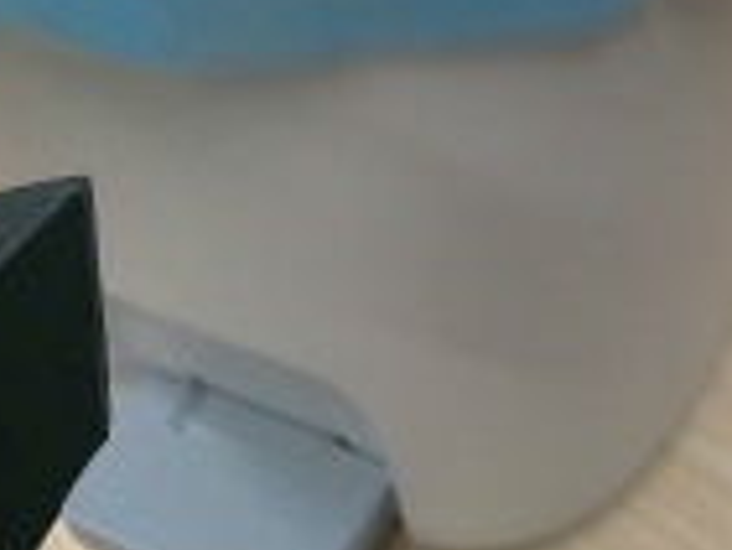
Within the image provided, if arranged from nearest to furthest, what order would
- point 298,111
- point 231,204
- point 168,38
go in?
point 168,38
point 298,111
point 231,204

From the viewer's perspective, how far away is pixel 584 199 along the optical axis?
174 millimetres

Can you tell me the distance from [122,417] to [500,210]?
122 millimetres

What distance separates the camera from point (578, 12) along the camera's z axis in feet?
0.445

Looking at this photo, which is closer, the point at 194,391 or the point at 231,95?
the point at 231,95

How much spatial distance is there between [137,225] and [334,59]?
0.222ft

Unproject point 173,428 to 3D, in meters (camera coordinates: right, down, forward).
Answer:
(-0.040, 0.032, 0.258)

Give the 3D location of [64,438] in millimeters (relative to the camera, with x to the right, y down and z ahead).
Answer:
(-21, 11, 87)

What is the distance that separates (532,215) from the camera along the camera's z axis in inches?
6.81

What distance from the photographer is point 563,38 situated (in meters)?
0.142

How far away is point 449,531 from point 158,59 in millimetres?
145

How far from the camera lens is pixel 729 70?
0.174m

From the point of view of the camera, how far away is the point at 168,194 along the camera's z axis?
0.611ft

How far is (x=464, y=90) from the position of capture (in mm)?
150

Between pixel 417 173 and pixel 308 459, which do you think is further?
pixel 308 459

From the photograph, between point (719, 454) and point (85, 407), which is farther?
point (719, 454)

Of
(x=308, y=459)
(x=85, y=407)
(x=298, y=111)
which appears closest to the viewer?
(x=85, y=407)

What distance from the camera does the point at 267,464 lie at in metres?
0.250

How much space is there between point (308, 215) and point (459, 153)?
2.8cm

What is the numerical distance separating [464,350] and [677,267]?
0.147 feet

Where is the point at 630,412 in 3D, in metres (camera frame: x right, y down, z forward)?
(0.056, 0.029, 0.237)

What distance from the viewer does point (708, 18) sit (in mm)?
157

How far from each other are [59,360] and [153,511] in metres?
0.167
